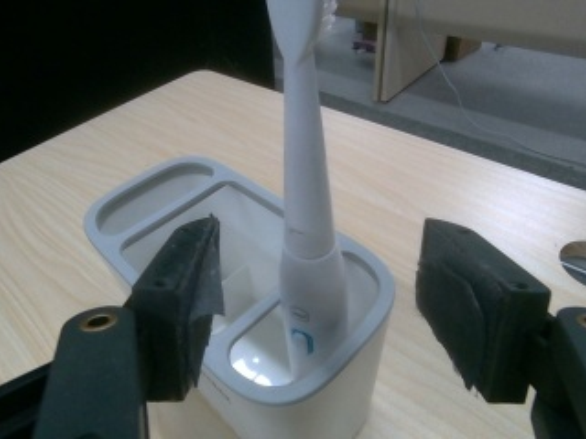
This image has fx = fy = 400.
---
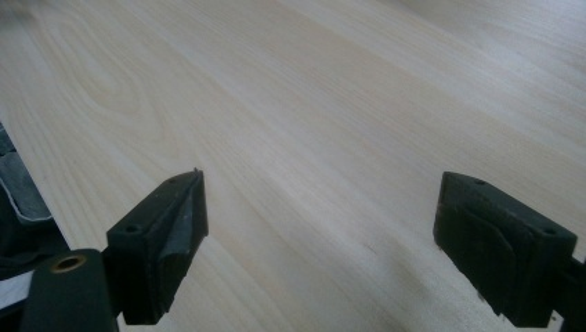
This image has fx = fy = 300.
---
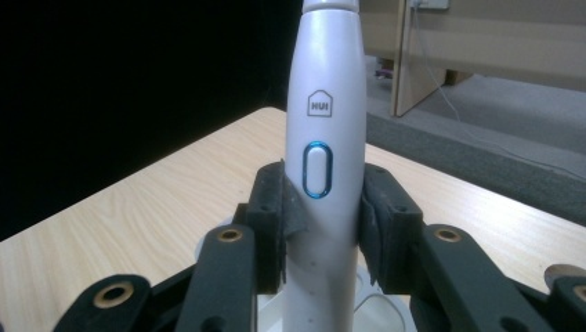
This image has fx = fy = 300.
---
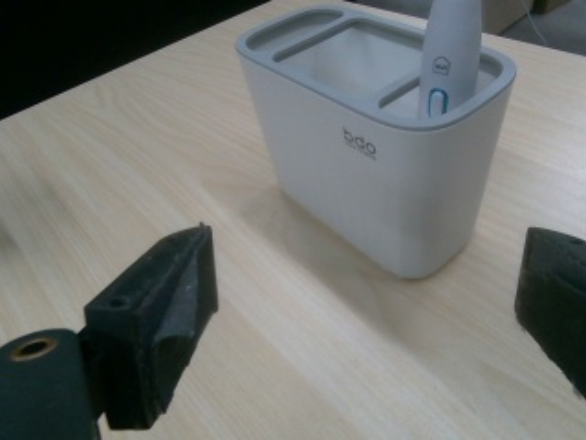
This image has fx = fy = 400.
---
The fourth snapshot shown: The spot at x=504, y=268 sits 23 cm from the camera.
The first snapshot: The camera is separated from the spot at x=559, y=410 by 7 cm.
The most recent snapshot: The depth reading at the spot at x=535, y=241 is 9 cm.
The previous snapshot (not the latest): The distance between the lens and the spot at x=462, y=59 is 140 cm.
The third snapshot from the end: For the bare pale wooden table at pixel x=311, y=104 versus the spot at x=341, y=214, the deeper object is the bare pale wooden table at pixel x=311, y=104.
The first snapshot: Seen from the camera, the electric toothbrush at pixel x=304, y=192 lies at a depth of 10 cm.
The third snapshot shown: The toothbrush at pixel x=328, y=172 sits 8 cm from the camera.
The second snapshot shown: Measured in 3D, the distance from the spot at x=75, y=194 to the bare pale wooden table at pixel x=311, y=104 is 13 cm.
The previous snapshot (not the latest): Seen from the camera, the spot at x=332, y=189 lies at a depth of 8 cm.
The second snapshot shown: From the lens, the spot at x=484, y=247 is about 8 cm away.
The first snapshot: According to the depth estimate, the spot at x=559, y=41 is 128 cm from the camera.
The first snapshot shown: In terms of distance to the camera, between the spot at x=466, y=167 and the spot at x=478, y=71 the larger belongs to the spot at x=478, y=71.
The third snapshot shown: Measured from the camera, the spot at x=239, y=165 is 49 cm away.
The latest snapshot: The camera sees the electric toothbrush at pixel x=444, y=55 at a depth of 15 cm.
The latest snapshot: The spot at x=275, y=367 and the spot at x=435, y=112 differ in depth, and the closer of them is the spot at x=435, y=112.
